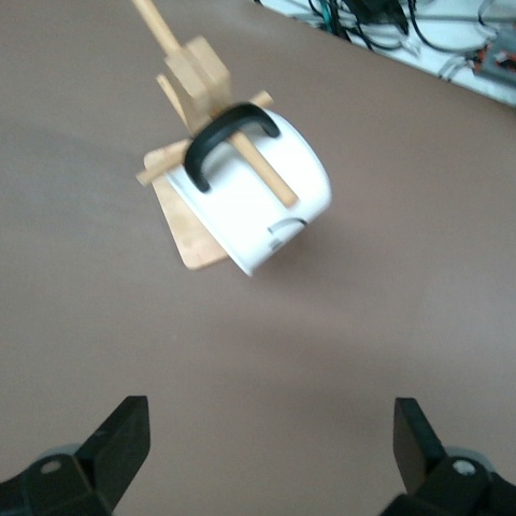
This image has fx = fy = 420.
Q1. How far does the hand have to reach forward to get level with the black handle in cm? No need to be exact. Don't use digits.
A1. nine centimetres

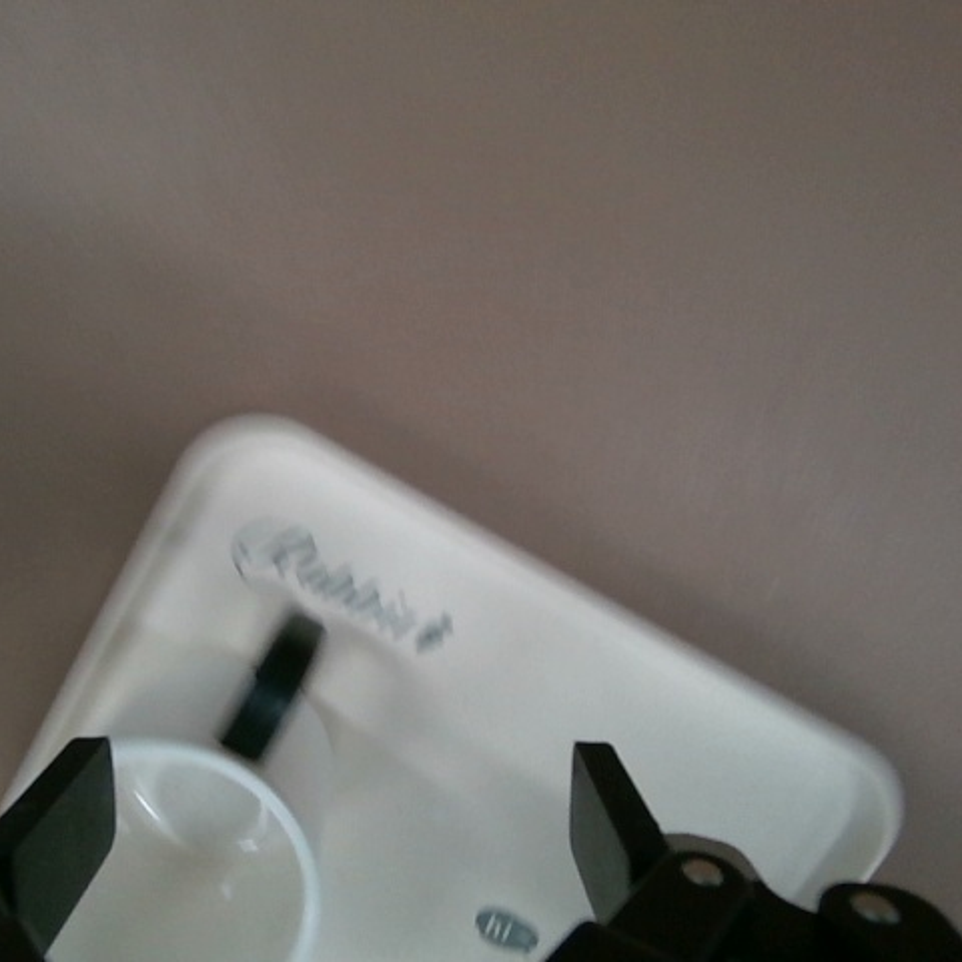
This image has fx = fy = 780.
Q2. How far does the hand have to reach forward to get level with the cup in cm? No need to be exact. Don't use digits.
A2. six centimetres

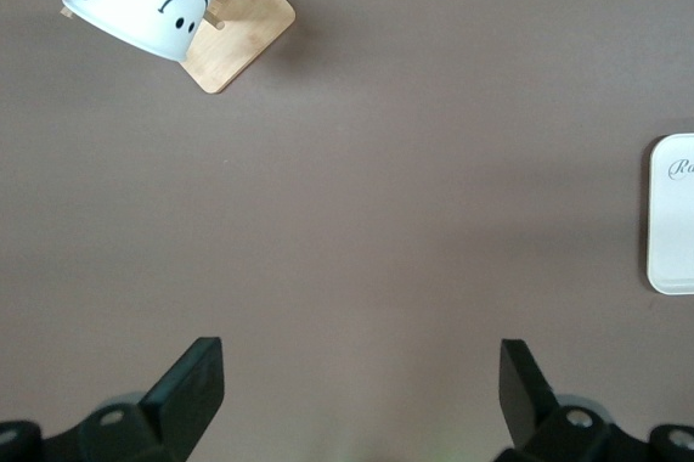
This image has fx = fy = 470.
Q3. How far does the hand have to reach forward to get level with the cup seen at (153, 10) in cm? No need to be exact. Don't use digits.
A3. twenty centimetres

